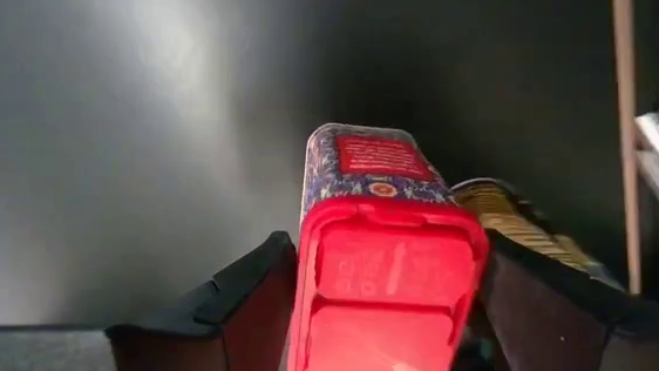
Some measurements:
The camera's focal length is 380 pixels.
- How long would a straight line from the surface at 240,154 to the surface at 229,338 be?
A) 11.7 centimeters B) 18.8 centimeters
- A) 11.7 centimeters
- Depth to the surface at 215,187, please.
A) 17.5 centimeters B) 57.8 centimeters C) 105.2 centimeters D) 31.8 centimeters
- A) 17.5 centimeters
- whats closer to the camera the surface at 20,156 or the surface at 557,343
A) the surface at 20,156 B) the surface at 557,343
- B) the surface at 557,343
- Tell me how far it is between the surface at 557,343 and the surface at 215,187.
A) 9.7 centimeters B) 4.4 centimeters C) 14.5 centimeters D) 6.5 centimeters
- C) 14.5 centimeters
- Which is the closer of the two, the surface at 255,47 or the surface at 321,295?
A) the surface at 321,295 B) the surface at 255,47
- A) the surface at 321,295
